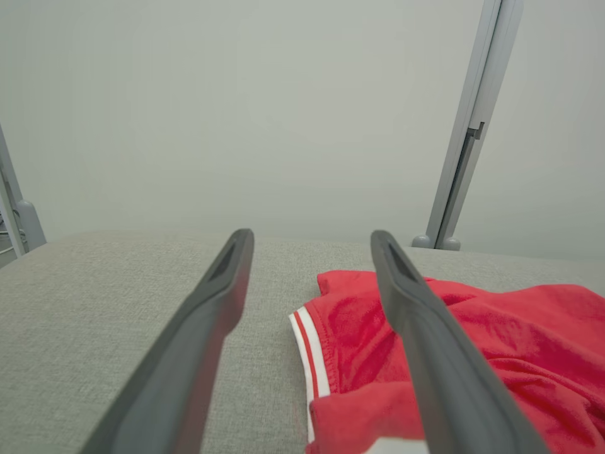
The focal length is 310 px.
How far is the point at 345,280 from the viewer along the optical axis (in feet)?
0.919

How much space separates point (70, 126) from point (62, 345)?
0.626 metres

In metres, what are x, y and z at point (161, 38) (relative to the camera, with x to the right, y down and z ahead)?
(-0.267, -0.356, 0.585)

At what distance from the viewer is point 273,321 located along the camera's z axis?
278 millimetres

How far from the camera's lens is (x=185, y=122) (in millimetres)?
657

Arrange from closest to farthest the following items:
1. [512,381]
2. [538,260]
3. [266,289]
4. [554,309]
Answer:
[512,381] → [554,309] → [266,289] → [538,260]

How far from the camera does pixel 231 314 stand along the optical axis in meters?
0.080

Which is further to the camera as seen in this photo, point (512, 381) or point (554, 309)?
point (554, 309)

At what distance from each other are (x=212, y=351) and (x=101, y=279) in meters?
0.327

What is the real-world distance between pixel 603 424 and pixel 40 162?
1.014 metres

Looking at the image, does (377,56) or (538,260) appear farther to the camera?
(377,56)

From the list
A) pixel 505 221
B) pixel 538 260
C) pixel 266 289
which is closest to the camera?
pixel 266 289

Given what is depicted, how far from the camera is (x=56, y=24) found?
59.2cm

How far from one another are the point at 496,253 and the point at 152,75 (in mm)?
853

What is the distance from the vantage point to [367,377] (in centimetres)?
20.7

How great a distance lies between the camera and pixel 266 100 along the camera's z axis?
616 mm

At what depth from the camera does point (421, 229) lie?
2.329ft

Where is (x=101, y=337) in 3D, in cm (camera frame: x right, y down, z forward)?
(-16.3, 9.0, 26.1)

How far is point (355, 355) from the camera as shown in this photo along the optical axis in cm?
22.2

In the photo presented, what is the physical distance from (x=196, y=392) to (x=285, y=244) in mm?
351

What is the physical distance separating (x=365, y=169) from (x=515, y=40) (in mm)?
355

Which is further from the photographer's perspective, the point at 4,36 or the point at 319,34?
the point at 4,36

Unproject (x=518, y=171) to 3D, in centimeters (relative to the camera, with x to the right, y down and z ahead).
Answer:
(45.9, -11.6, 62.2)
